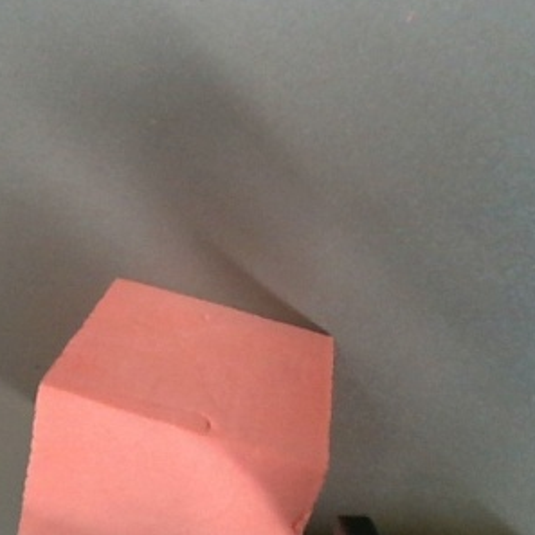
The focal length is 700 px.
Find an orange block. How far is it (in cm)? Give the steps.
Position in the image: (177, 469)
Edge pixels: (36, 414), (312, 506)
Apparent span = √((312 - 36)² + (506 - 414)²) = 291 px
Real span ≈ 6.1 cm
Distance = focal length × real span / apparent span = 700 × 6.1 / 291 = 14.7 cm
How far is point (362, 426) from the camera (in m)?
0.202
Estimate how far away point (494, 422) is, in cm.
19.3
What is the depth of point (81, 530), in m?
0.160
